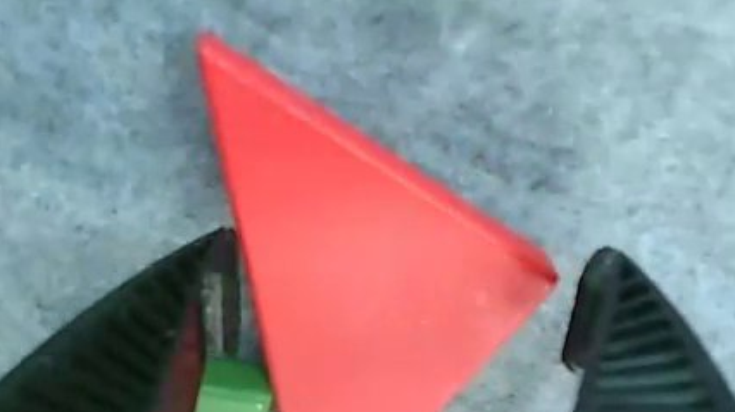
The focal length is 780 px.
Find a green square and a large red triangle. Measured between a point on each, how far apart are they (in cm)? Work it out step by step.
Green square: at (237, 399), depth ≈ 12.6 cm
Large red triangle: at (390, 288), depth ≈ 11.9 cm
Difference across the image ≈ 3.1 cm
Depth difference = 12.6 − 11.9 = 0.7 cm
Straight-line distance = √(difference across the image² + depth difference²) = √(3.1² + 0.7²) = 3.2 cm
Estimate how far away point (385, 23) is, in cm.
11.7
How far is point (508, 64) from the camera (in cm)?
11.9
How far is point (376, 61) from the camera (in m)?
0.119
